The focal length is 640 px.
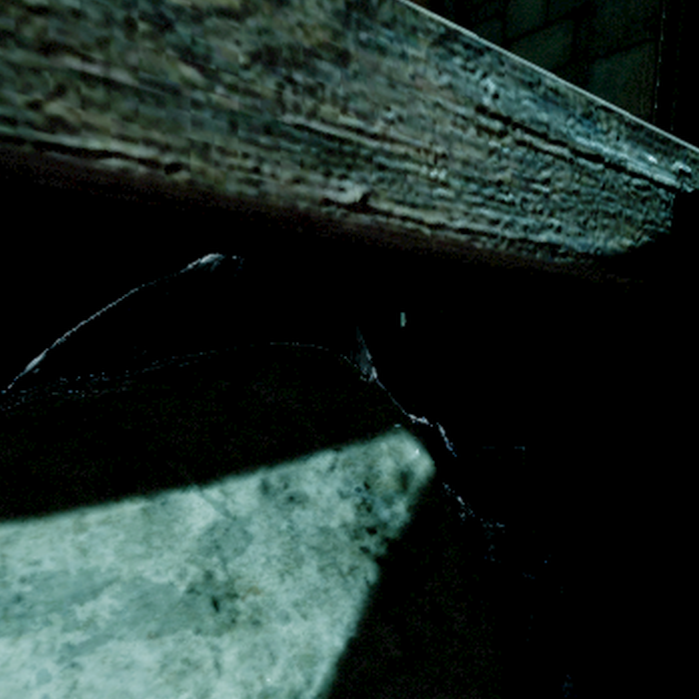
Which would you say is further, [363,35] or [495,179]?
[495,179]

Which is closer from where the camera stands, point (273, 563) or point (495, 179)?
point (273, 563)

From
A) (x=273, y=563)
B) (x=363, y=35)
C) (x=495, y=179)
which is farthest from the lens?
(x=495, y=179)

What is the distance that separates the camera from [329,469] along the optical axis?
185 cm

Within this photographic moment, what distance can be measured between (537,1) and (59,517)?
4.61m

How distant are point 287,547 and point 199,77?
3.62 feet

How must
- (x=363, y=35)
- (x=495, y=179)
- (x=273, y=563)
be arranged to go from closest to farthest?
(x=273, y=563), (x=363, y=35), (x=495, y=179)

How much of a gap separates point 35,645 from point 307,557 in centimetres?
67

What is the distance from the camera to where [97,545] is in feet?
4.62

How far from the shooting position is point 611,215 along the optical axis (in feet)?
8.11

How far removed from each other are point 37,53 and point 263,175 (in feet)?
1.62

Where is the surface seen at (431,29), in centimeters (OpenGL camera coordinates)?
(22, 84, -187)

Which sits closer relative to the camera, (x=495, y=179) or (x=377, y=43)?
(x=377, y=43)

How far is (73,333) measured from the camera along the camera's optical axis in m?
3.68

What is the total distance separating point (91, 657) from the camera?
121 cm

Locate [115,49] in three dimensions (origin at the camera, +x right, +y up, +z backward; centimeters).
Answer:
(-46, 57, -133)

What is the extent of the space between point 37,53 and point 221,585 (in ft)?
3.75

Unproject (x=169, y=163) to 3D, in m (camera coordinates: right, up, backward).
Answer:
(-0.38, 0.37, -1.39)

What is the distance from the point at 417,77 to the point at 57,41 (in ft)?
3.08

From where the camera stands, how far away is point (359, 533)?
1712 mm

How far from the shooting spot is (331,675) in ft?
4.54

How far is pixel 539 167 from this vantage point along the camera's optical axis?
2190 millimetres

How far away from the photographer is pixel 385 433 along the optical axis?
2.00 metres
